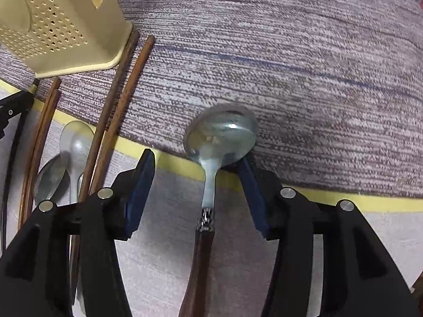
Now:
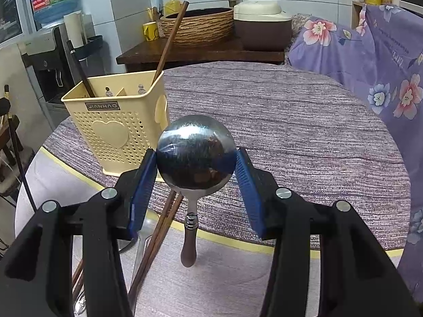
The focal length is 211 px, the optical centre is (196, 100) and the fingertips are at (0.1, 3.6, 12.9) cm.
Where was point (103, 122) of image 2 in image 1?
out of view
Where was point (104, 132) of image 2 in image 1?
[1, 14]
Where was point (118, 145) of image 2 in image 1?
[24, 25]
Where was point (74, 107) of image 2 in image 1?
out of view
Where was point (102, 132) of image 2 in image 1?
out of view
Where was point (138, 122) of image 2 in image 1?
out of view
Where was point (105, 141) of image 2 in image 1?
[10, 28]
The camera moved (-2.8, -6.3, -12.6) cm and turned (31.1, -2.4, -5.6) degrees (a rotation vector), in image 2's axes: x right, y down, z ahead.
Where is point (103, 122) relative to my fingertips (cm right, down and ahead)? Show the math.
Same point in image 1: out of view, so can't triangulate
Depth by eye ≈ 25.4 cm
Right of the camera ≈ -12.0 cm
Down from the camera ≈ 2.9 cm
From the fingertips = (right, down, depth) - fingertips = (-12.0, 2.9, 25.4) - (0.1, 3.6, 12.9) = (-12.1, -0.7, 12.5) cm
If I closed now, would that point be between the fingertips? no
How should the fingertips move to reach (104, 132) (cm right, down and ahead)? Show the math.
Same point in image 1: (1, 14)
Lens distortion: too large to triangulate
Depth by eye ≈ 26.5 cm
Right of the camera ≈ -12.5 cm
Down from the camera ≈ 4.4 cm
From the fingertips = (right, down, depth) - fingertips = (-12.5, 4.4, 26.5) - (0.1, 3.6, 12.9) = (-12.6, 0.8, 13.6) cm
If I closed now, would that point be between the fingertips? no
